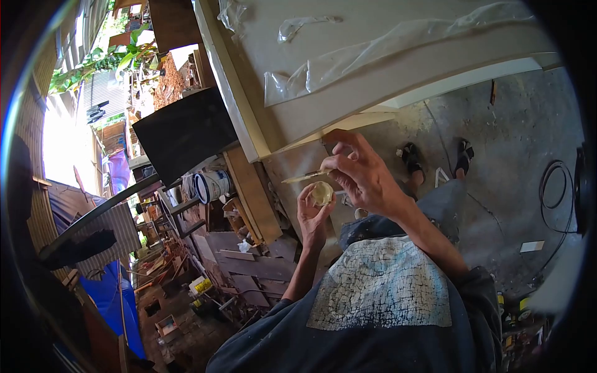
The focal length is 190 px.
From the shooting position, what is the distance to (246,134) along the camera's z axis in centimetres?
18.4

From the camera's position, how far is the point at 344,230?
561 millimetres

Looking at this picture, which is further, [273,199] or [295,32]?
[273,199]

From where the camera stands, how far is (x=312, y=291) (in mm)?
252

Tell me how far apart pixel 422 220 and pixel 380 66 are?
24.5cm

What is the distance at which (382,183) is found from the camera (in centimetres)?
25.2

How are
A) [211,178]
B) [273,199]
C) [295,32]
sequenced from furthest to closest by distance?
[273,199]
[211,178]
[295,32]

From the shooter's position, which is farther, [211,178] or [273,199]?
[273,199]

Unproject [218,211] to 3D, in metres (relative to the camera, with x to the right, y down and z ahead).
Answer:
(-0.862, 0.230, 1.910)

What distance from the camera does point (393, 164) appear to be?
3.823 ft

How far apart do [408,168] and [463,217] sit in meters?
0.63

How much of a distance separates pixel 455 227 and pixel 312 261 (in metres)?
0.43

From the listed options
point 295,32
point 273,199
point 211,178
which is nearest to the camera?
point 295,32

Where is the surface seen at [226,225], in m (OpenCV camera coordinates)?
(-0.805, 0.403, 1.999)

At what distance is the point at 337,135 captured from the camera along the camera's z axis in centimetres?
25.7

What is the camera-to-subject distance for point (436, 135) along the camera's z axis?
0.91 meters

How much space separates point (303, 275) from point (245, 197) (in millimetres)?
904

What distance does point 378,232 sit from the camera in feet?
1.57

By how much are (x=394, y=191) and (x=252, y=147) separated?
0.21 m

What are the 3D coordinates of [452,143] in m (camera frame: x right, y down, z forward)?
(0.927, -0.277, 0.850)

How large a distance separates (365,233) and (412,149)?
0.82m

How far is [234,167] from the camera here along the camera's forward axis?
1232 mm
